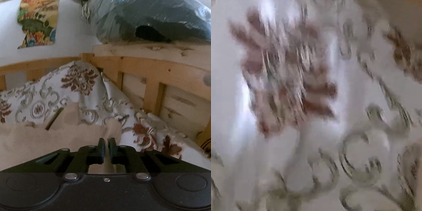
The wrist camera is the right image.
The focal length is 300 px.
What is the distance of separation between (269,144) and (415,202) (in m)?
0.14

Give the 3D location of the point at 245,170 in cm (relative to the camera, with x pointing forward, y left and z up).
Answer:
(21.9, 5.4, -4.6)

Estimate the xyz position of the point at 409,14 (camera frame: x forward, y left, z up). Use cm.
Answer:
(53.2, -16.4, 17.7)

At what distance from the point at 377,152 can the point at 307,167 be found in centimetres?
8.2

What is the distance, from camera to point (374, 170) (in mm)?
283

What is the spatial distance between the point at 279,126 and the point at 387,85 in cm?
20.7

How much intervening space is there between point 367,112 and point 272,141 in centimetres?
13.8

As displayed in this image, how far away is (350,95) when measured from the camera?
1.179ft

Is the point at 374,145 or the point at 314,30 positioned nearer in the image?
the point at 374,145

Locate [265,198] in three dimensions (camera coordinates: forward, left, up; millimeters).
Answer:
(193, 36, -60)

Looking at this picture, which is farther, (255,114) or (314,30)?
(314,30)

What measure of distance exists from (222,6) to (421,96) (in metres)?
0.29

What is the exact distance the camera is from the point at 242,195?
19.8 centimetres

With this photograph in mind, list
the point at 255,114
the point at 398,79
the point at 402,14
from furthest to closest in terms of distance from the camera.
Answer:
the point at 402,14, the point at 398,79, the point at 255,114

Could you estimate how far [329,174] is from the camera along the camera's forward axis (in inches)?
10.45

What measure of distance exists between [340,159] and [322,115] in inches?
2.19

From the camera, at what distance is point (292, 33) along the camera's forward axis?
36.2 centimetres

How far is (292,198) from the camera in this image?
0.23 metres

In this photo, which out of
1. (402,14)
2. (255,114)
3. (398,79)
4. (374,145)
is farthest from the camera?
(402,14)

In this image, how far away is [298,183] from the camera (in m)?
0.25

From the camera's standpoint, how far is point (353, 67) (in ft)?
1.34

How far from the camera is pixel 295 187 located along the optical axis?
0.24 meters
